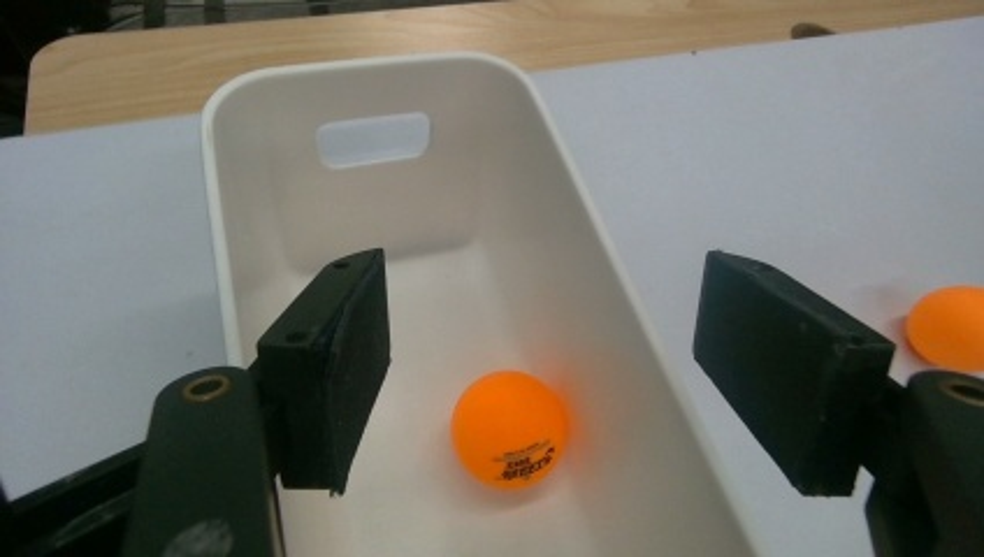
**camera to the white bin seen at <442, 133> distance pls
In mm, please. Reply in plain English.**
In camera coordinates, the white bin seen at <442, 133> has a depth of 188 mm.

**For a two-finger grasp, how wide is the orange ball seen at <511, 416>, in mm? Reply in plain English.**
The orange ball seen at <511, 416> is approximately 40 mm in width.

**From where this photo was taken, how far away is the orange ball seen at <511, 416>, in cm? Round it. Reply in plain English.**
The z-distance from the camera to the orange ball seen at <511, 416> is 17 cm.

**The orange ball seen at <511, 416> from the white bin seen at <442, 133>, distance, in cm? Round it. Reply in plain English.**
The segment joining the orange ball seen at <511, 416> and the white bin seen at <442, 133> has a length of 11 cm.

